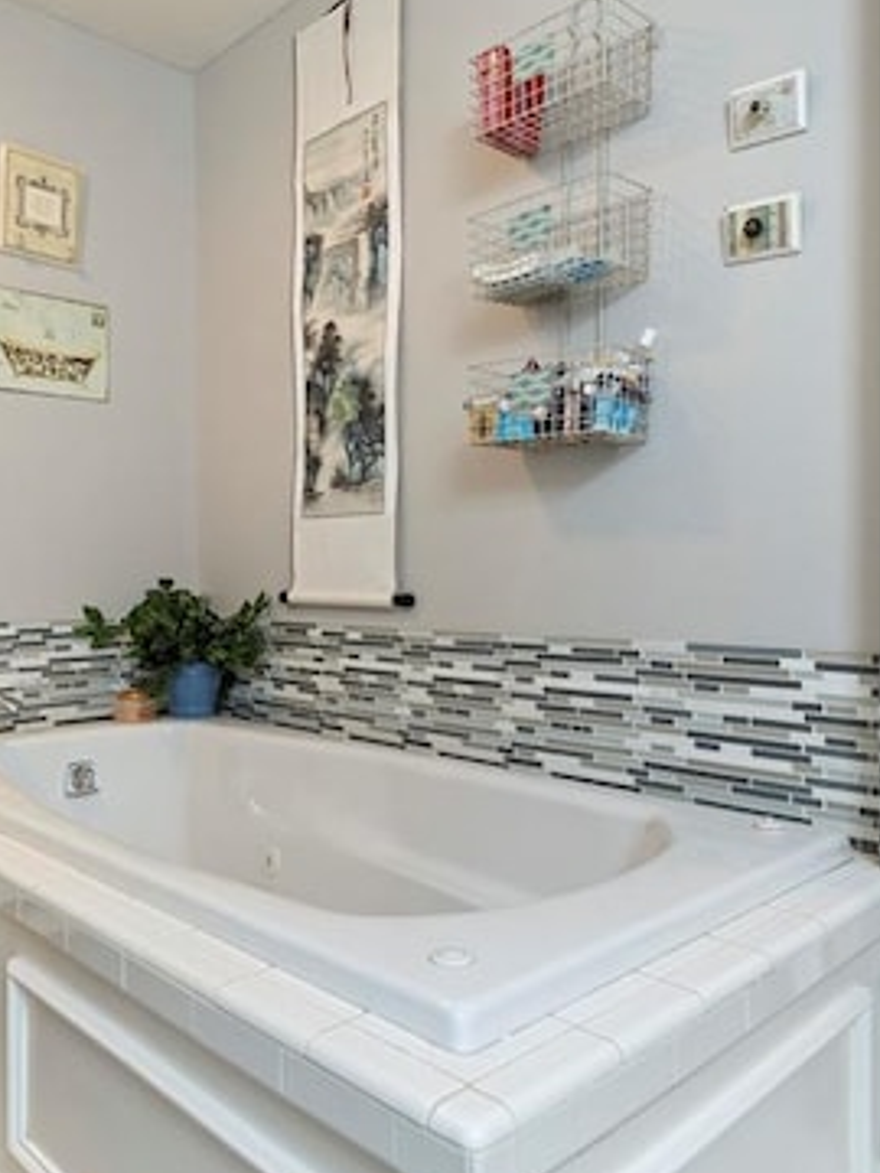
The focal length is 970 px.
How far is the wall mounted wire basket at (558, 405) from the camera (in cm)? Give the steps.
Edge pixels: (464, 403), (651, 396)
True size ~ 32.6 cm
Apparent size = sqrt((651 - 464)**2 + (403 - 396)**2) = 187 px
Distance from the camera = focal length * true size / apparent size = 970 * 32.6 / 187 = 169.1 cm
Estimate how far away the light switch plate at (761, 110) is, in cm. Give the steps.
Edge pixels: (725, 123), (808, 99)
True size ~ 13.9 cm
Apparent size = sqrt((808 - 725)**2 + (123 - 99)**2) = 86 px
Distance from the camera = focal length * true size / apparent size = 970 * 13.9 / 86 = 156.8 cm
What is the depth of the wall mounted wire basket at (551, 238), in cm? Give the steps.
Edge pixels: (471, 251), (652, 225)
True size ~ 33.2 cm
Apparent size = sqrt((652 - 471)**2 + (251 - 225)**2) = 183 px
Distance from the camera = focal length * true size / apparent size = 970 * 33.2 / 183 = 176.0 cm
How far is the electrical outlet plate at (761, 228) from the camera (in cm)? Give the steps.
Edge pixels: (720, 231), (802, 231)
True size ~ 13.3 cm
Apparent size = 802 - 720 = 82 px
Distance from the camera = focal length * true size / apparent size = 970 * 13.3 / 82 = 157.3 cm
